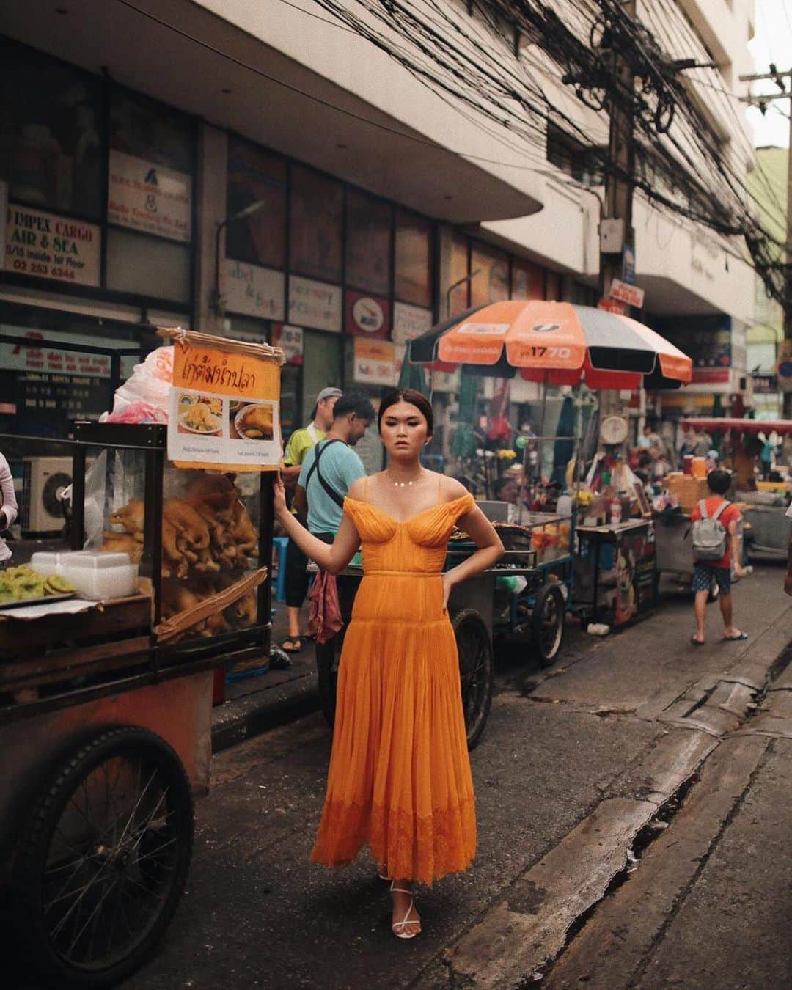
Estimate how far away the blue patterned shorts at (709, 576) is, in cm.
910.2
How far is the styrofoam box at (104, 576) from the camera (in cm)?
312.9
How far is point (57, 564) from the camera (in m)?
3.213
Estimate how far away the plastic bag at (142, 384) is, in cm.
379.1
